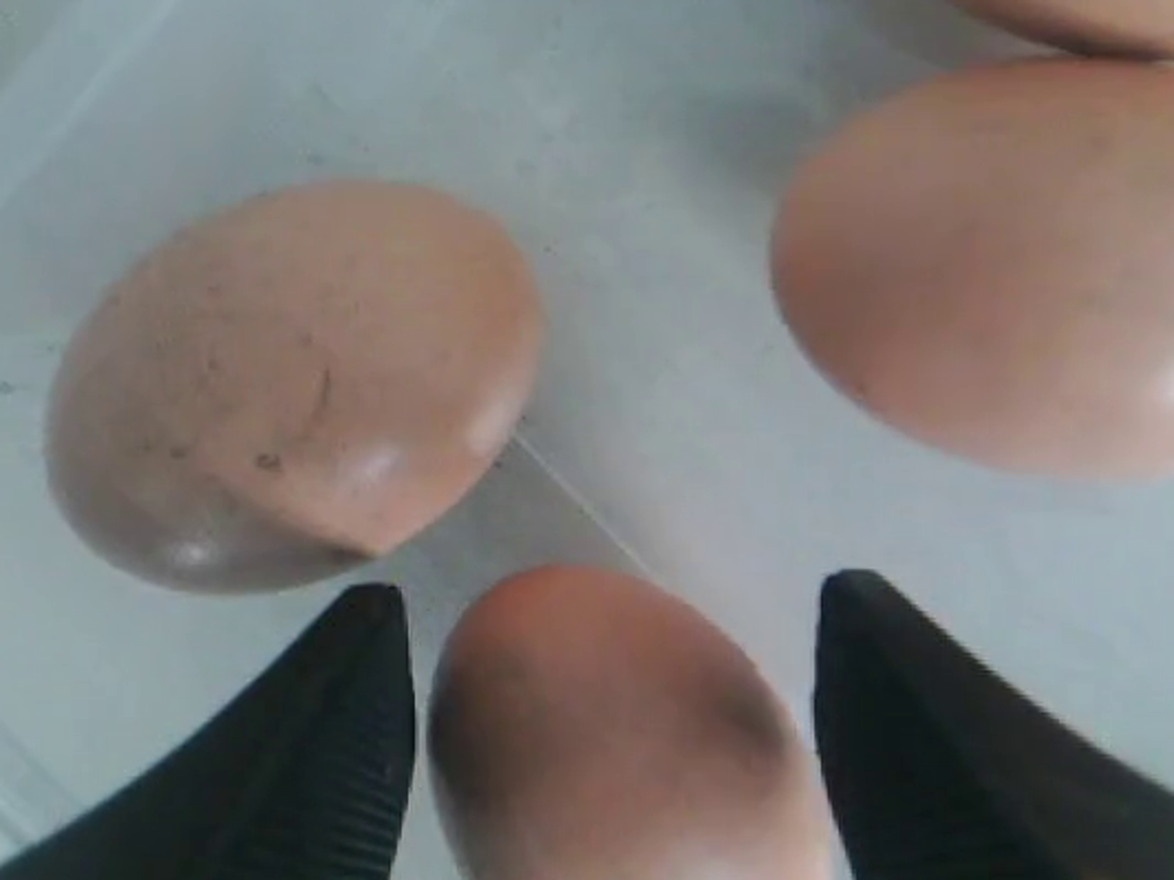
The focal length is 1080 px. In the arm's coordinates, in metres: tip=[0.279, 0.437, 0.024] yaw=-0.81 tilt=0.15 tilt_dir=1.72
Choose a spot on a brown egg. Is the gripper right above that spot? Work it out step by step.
Brown egg: at (627, 779)
Going straight down, the gripper lands at: (611, 663)
Error right in the image: about 0.003 m
Error up in the image: about -0.004 m
Image right, in the arm's axes = (cos(yaw), sin(yaw)) = (cos(-0.81), sin(-0.81)) = (0.689, -0.724)
Image up, in the arm's axes = (-sin(yaw), cos(yaw)) = (0.724, 0.689)
Move = error right * image right + error up * image up = 0.003 * (0.689, -0.724) + (-0.004) * (0.724, 0.689) = (-0.001, -0.005) m
Goal = tip + move = (0.279, 0.437) + (-0.001, -0.005) = (0.278, 0.432) m
Distance to move = sqrt((-0.001)^2 + (-0.005)^2) = 0.005 m
Lined up (within 0.02 m)? 0.005 < 0.02, so yes
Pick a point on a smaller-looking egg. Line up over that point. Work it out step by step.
Smaller-looking egg: at (307, 371)
Going straight down, the gripper lands at: (611, 663)
Error right in the image: about -0.032 m
Error up in the image: about 0.033 m
Image right, in the arm's axes = (cos(yaw), sin(yaw)) = (cos(-0.81), sin(-0.81)) = (0.689, -0.724)
Image up, in the arm's axes = (-sin(yaw), cos(yaw)) = (0.724, 0.689)
Move = error right * image right + error up * image up = -0.032 * (0.689, -0.724) + 0.033 * (0.724, 0.689) = (0.002, 0.046) m
Goal = tip + move = (0.279, 0.437) + (0.002, 0.046) = (0.281, 0.483) m
Distance to move = sqrt(0.002^2 + 0.046^2) = 0.046 m
Lined up to begin with (within 0.02 m)? 0.046 >= 0.02, so no
